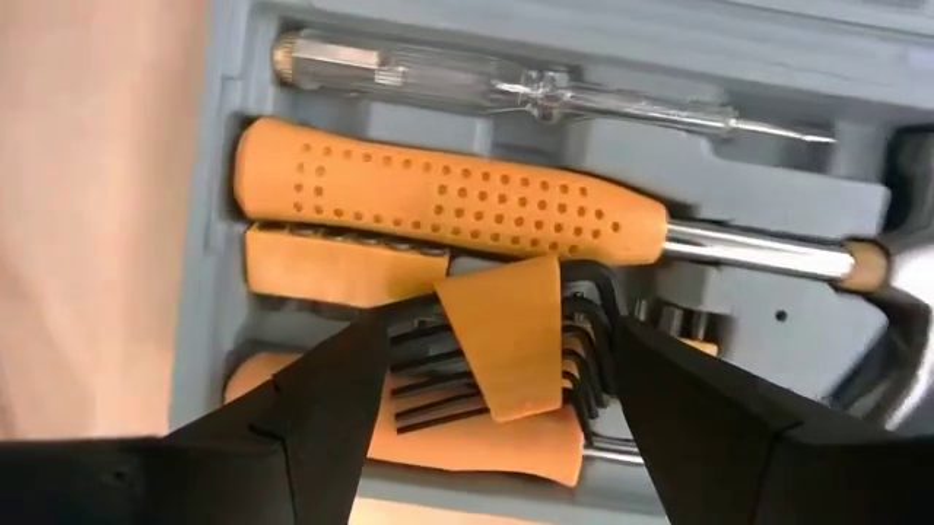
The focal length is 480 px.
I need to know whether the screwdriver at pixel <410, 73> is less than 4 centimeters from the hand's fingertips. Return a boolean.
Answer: False
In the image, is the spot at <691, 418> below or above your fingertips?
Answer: In the image, the spot at <691, 418> is below the fingertips.
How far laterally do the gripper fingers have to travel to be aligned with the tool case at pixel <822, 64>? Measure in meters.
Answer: 0.071 meters to the right, approximately.
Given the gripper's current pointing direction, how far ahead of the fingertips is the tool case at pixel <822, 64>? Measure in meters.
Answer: 0.021 meters in the pointing direction.
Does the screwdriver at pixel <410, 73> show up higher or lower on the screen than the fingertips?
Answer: In the picture, the screwdriver at pixel <410, 73> appears higher than the fingertips.
